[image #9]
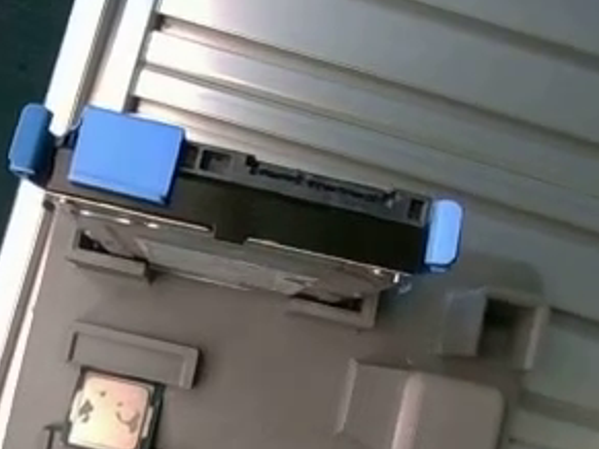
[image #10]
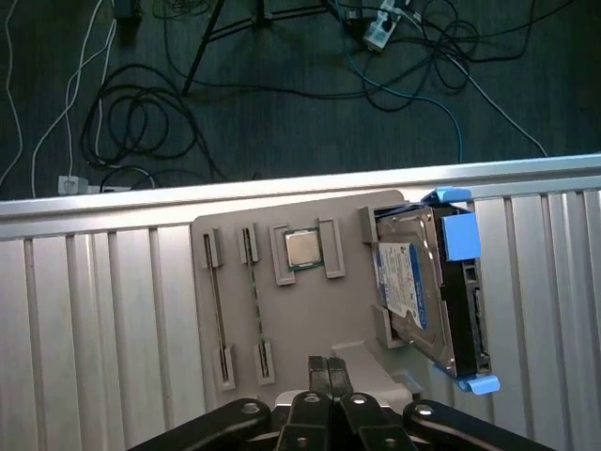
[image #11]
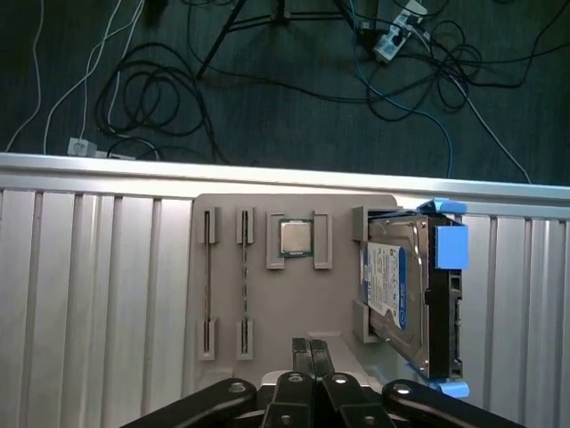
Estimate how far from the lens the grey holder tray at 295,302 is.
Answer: I'd estimate 359 mm.
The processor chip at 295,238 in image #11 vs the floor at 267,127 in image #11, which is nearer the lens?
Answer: The processor chip is closer.
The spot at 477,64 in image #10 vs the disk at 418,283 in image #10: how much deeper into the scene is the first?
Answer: Approximately 1006 mm.
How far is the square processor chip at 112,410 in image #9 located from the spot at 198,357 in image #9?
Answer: Roughly 44 mm in a straight line.
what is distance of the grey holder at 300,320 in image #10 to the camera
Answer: I'd estimate 359 mm.
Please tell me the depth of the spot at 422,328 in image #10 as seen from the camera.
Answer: Roughly 254 mm from the viewpoint.
